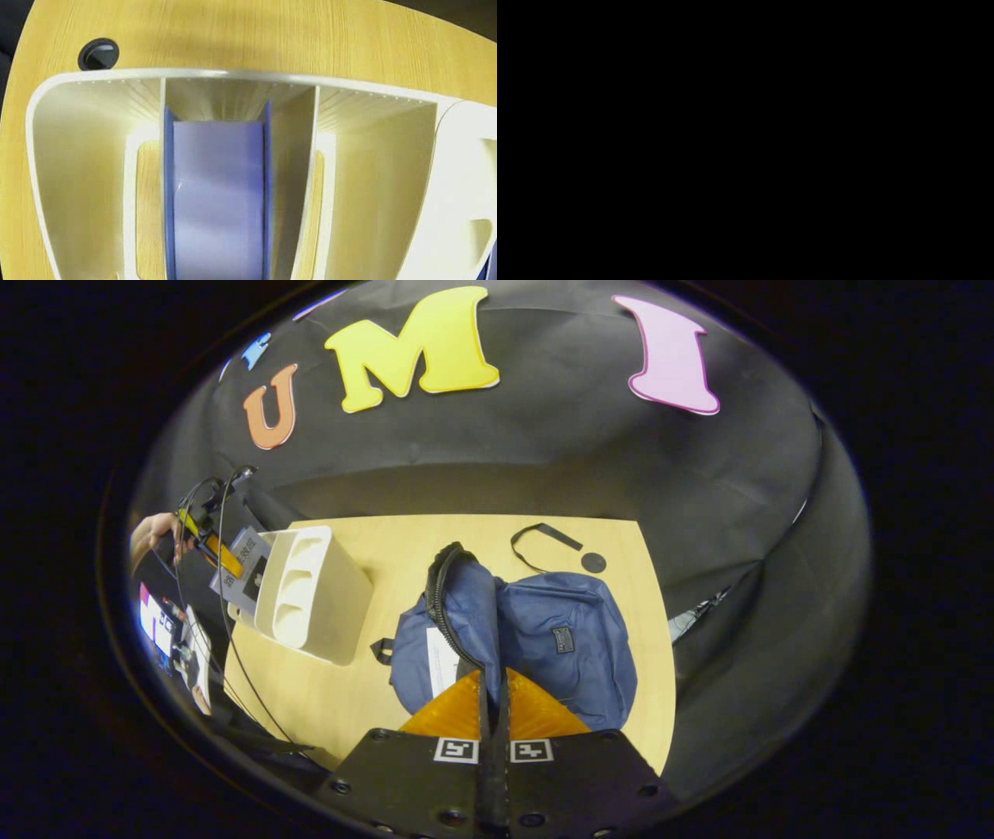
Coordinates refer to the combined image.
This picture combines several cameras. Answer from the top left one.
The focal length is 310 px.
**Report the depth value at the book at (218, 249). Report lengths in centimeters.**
Estimated at 10.9 centimeters.

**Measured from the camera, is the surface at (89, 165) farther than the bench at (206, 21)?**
No

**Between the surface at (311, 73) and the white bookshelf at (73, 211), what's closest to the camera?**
Going with the white bookshelf at (73, 211).

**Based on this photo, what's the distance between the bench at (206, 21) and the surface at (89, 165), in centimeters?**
Just about 22.7 centimeters.

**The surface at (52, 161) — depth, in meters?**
Somewhere near 0.163 meters.

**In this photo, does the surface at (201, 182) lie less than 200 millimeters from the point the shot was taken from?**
Yes

